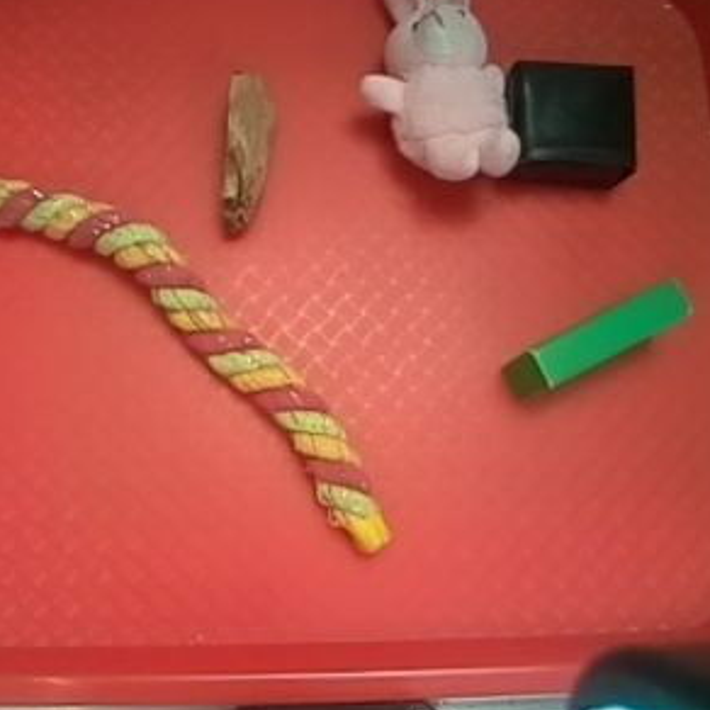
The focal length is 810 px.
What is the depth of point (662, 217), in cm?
30.5
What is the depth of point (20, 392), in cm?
28.7
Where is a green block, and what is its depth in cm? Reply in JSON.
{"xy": [599, 336], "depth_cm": 27.8}
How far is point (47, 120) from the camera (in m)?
0.298
